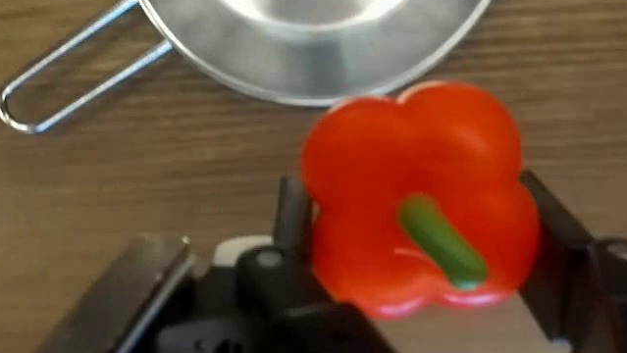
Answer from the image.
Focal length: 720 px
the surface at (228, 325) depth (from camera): 117 millimeters
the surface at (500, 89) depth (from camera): 288 millimeters
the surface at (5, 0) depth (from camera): 279 millimeters
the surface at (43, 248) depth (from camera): 311 millimeters
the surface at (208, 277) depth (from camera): 128 millimeters
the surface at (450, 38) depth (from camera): 256 millimeters
